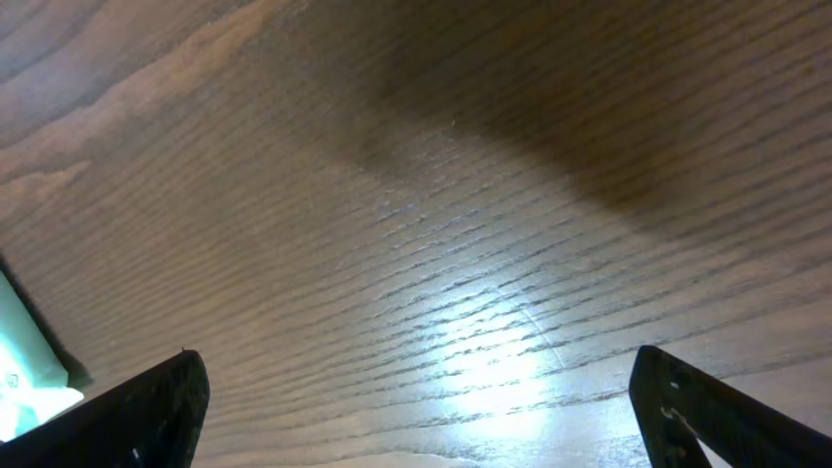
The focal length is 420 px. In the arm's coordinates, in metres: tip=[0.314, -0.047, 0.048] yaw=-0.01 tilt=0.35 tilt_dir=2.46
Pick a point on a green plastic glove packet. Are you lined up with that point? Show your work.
Green plastic glove packet: at (35, 395)
Where the gripper would land: (459, 293)
Gap right in the picture ≈ -0.216 m
Gap up in the picture ≈ -0.075 m
Picture right, in the arm's axes = (cos(yaw), sin(yaw)) = (cos(-0.01), sin(-0.01)) = (1.000, -0.010)
Picture up, in the arm's axes = (-sin(yaw), cos(yaw)) = (0.010, 1.000)
Move = gap right × picture right + gap up × picture up = -0.216 × (1.000, -0.010) + (-0.075) × (0.010, 1.000) = (-0.217, -0.073) m
New position = tip + move = (0.314, -0.047) + (-0.217, -0.073) = (0.097, -0.120) m
Length of the move = √((-0.217)² + (-0.073)²) = 0.229 m
Lined up (within 0.02 m)? 0.229 ≥ 0.02, so no
